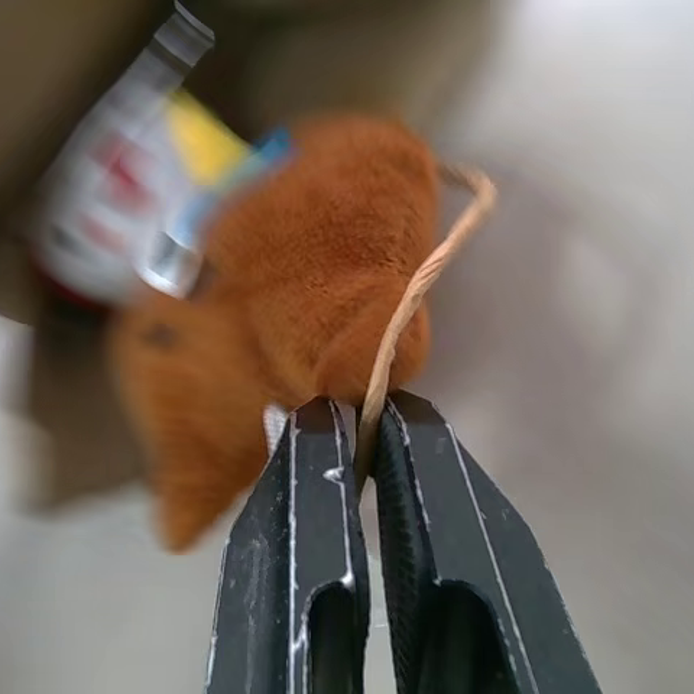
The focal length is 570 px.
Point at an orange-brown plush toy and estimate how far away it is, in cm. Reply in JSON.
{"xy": [315, 249], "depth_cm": 10.7}
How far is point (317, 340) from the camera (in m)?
0.099
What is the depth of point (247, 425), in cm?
11.8
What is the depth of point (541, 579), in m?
0.061
